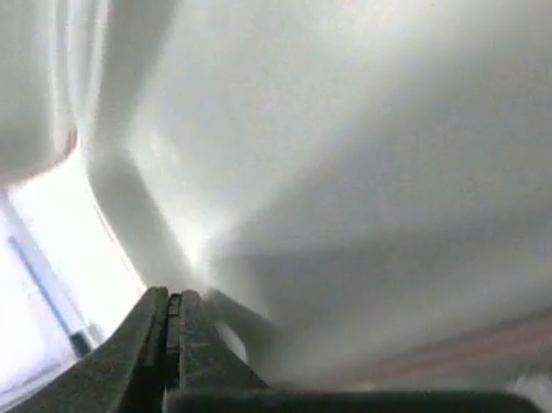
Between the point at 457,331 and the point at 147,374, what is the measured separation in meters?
0.043

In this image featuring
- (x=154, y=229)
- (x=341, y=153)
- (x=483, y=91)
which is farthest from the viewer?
(x=154, y=229)

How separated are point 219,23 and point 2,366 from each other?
71.4 cm

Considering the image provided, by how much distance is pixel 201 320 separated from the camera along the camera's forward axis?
11.7 centimetres

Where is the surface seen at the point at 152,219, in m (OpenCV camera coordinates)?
(-0.028, 0.003, 0.143)

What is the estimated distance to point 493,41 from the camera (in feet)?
0.227

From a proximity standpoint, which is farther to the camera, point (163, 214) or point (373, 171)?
point (163, 214)

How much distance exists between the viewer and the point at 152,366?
0.309 ft

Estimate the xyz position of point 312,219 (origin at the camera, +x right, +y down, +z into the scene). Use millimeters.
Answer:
(6, 2, 104)

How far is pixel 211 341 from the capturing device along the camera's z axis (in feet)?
0.347

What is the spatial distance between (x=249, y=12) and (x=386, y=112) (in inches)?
1.12

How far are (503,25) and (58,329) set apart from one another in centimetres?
52.8

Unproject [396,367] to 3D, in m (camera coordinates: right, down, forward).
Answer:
(0.018, 0.025, 0.102)

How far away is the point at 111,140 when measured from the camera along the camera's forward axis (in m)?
0.142

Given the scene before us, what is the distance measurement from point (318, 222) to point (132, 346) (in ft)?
0.117

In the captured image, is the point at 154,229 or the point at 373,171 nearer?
the point at 373,171

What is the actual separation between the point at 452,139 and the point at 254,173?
1.64 inches

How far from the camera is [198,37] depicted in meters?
0.111

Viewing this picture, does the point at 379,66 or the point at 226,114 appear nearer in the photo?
the point at 379,66

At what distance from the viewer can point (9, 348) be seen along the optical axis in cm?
70.7

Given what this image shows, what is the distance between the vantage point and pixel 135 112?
136 mm

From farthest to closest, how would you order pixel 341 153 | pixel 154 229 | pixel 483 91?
pixel 154 229
pixel 341 153
pixel 483 91

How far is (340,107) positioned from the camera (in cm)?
9.1
